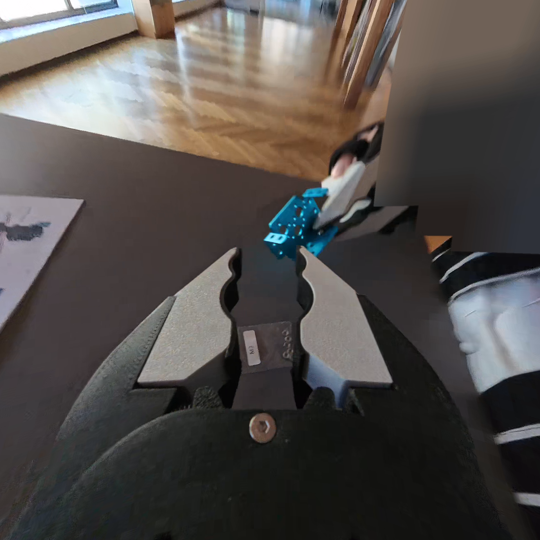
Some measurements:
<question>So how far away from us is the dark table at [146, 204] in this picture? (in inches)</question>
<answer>11.0</answer>
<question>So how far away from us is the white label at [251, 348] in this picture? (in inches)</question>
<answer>7.7</answer>
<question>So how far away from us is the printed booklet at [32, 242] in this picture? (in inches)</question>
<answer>8.9</answer>
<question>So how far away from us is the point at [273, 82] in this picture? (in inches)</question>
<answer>147.8</answer>
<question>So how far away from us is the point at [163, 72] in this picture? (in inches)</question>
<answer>133.0</answer>
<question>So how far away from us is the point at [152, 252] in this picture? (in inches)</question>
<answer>9.4</answer>
